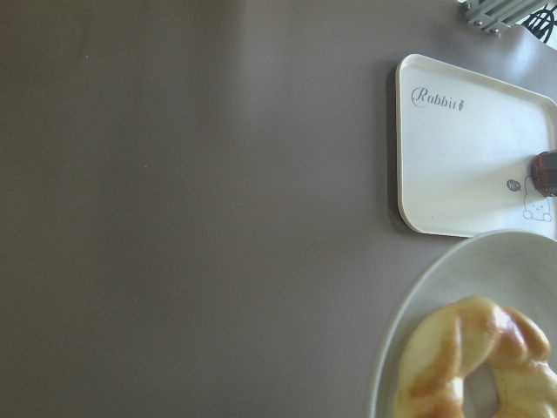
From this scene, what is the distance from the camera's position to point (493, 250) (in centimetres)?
22.1

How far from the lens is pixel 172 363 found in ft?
1.112

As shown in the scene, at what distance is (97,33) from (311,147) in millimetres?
225

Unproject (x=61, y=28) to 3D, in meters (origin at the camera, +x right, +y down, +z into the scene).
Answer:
(-0.186, -0.157, 0.345)

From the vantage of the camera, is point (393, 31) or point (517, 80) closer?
point (393, 31)

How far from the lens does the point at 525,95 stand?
22.95 inches

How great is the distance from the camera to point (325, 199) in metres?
0.424

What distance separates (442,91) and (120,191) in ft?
1.338

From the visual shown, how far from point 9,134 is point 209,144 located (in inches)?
6.30

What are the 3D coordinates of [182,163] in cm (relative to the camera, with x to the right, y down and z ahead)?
(-8.8, -4.4, 36.9)

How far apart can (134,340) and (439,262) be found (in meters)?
0.246

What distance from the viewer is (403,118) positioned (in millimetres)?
482

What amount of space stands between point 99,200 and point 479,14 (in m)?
0.531

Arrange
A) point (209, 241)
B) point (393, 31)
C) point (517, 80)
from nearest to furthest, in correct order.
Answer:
1. point (209, 241)
2. point (393, 31)
3. point (517, 80)

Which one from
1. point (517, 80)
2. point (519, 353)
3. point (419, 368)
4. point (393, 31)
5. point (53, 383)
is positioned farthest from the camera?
point (517, 80)

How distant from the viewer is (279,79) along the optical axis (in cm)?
42.3

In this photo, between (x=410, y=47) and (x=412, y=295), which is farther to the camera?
(x=410, y=47)

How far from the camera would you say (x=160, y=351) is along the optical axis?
1.104 ft

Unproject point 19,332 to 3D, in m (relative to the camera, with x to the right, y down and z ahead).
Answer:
(-0.193, 0.090, 0.300)

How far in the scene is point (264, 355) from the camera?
372mm

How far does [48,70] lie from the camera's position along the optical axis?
33.6cm

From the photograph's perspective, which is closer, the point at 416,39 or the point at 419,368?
the point at 419,368

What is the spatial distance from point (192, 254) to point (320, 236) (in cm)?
13.2
